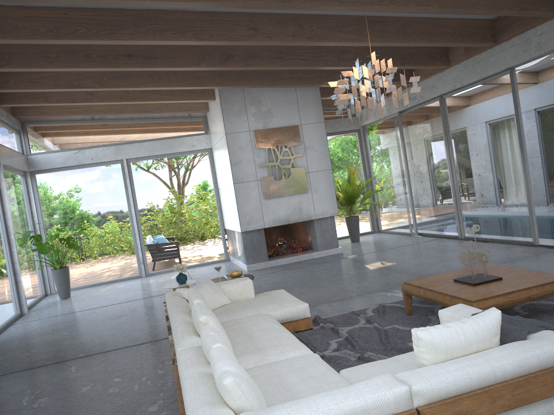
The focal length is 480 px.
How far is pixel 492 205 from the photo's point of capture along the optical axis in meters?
8.18

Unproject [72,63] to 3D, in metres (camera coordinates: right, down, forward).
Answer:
(-2.91, -2.05, 6.83)

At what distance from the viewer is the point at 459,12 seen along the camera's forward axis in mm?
5822

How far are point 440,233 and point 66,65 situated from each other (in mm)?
7428

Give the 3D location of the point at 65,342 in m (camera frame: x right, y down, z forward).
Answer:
(-2.63, 1.67, 5.95)

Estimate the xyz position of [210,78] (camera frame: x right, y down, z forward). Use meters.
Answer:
(-1.18, -2.30, 8.51)

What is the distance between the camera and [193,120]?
439 inches

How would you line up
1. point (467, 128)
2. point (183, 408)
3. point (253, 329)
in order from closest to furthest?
1. point (183, 408)
2. point (253, 329)
3. point (467, 128)

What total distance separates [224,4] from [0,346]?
5141 millimetres

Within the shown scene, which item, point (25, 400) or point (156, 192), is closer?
point (25, 400)

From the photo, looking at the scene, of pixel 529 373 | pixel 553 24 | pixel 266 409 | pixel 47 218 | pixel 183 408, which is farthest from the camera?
pixel 47 218

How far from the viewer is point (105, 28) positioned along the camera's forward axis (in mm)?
5833

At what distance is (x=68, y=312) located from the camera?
7898 millimetres

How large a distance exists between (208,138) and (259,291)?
5.10 metres

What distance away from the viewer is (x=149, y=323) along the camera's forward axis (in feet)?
20.4

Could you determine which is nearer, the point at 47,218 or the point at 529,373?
the point at 529,373

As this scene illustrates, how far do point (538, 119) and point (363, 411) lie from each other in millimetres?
12304

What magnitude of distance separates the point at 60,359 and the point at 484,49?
24.1 ft

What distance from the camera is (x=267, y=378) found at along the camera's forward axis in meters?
2.96

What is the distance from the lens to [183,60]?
284 inches

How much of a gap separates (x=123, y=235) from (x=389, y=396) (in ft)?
31.2

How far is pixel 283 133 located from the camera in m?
9.43

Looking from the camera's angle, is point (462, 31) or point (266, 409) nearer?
point (266, 409)
